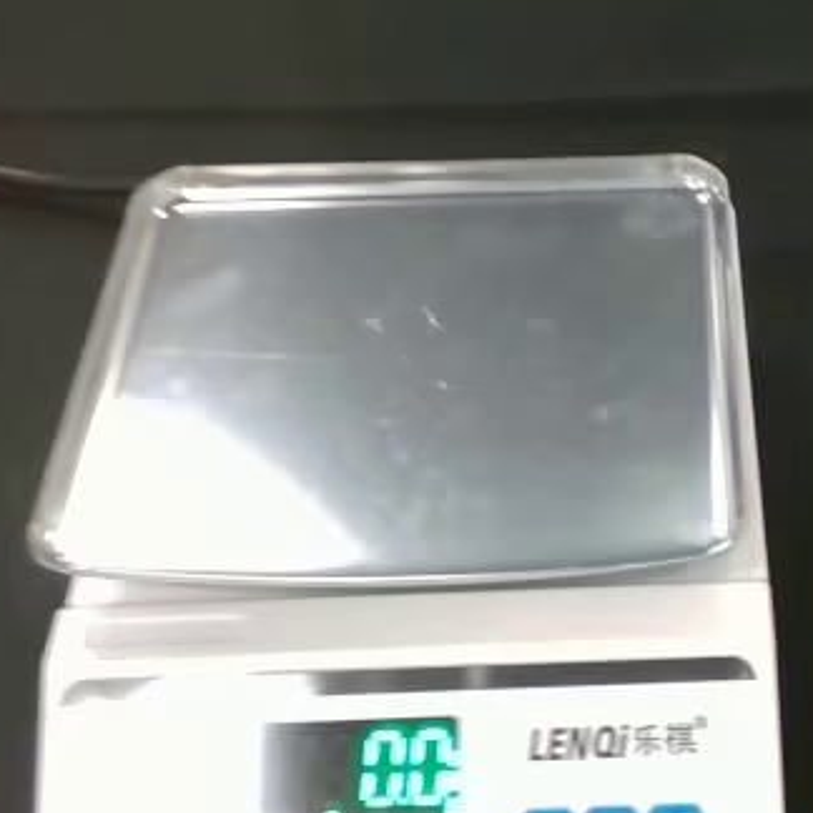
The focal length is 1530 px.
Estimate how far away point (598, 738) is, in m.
0.387
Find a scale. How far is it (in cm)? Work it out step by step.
Pixel: (410, 658)
Edges: (68, 573), (763, 548)
Size in pixels = √((763 − 68)² + (573 − 548)²) = 695 px
Physical size ≈ 17.9 cm
Distance = focal length × physical size ÷ size in pixels = 1530 × 17.9 ÷ 695 = 39.4 cm
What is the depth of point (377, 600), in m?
0.399
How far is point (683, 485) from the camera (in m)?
0.403
